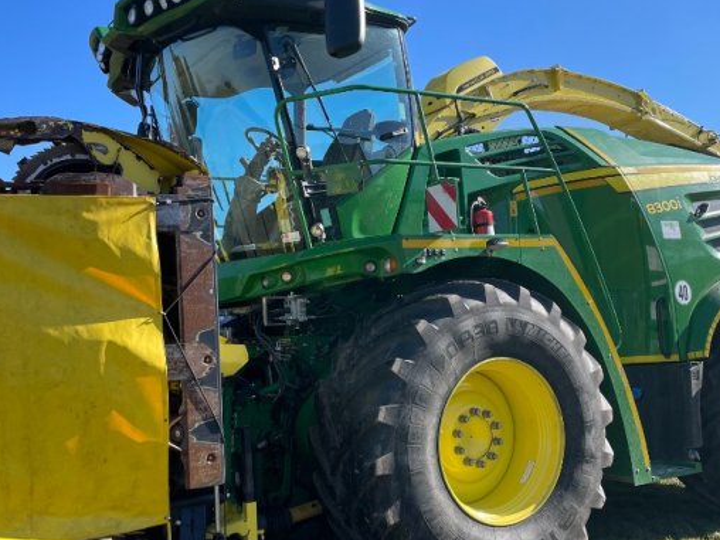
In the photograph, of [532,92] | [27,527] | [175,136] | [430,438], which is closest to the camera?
[27,527]

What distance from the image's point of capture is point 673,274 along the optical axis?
5287mm

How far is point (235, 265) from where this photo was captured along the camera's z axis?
4.40 meters

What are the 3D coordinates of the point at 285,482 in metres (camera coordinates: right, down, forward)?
(-0.38, 1.09, 4.12)

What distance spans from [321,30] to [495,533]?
280cm

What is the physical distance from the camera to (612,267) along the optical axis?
5.43 meters

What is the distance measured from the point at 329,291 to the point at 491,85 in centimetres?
339

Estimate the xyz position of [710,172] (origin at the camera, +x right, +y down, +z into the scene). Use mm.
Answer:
(2550, -710, 5857)

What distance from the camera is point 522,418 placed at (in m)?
4.28

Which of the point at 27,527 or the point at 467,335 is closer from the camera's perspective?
the point at 27,527

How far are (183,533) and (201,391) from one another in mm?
597

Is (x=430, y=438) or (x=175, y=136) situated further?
(x=175, y=136)

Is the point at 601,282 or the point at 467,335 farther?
the point at 601,282

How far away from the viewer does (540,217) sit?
548 cm

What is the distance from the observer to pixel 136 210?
3118mm

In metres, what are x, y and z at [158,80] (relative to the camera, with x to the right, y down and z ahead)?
(-1.19, -1.12, 4.85)

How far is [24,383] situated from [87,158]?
3.37 ft

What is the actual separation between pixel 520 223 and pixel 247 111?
200 cm

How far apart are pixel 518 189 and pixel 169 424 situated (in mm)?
3125

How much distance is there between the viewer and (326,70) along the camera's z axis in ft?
14.9

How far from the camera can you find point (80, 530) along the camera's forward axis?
2.94 m

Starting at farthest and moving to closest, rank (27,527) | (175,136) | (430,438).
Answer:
(175,136), (430,438), (27,527)

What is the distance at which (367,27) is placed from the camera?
15.5 ft
